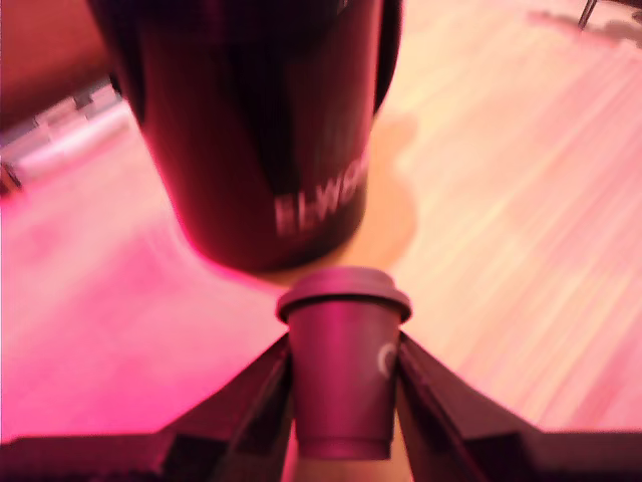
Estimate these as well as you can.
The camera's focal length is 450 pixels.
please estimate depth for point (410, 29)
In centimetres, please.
28.6cm
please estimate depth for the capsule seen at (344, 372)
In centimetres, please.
9.8cm
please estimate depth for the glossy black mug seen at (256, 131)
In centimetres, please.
12.2cm
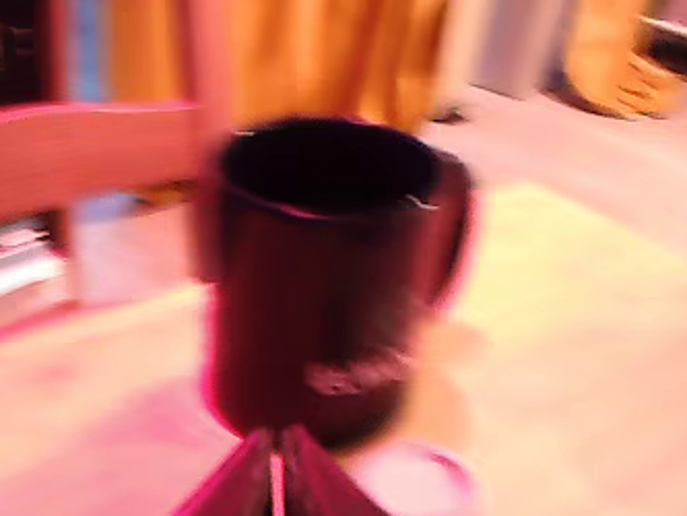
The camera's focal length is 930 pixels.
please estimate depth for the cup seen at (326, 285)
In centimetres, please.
29.3cm
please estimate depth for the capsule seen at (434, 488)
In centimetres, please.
26.2cm
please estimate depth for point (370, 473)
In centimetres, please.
26.5cm
